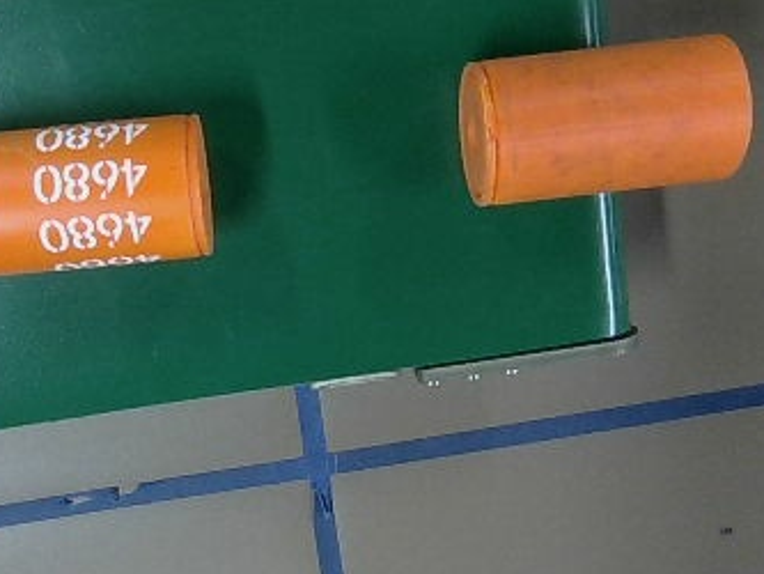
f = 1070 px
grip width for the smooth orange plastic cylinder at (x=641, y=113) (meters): 0.04
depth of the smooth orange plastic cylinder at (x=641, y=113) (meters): 0.33
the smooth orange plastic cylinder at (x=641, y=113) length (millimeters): 87
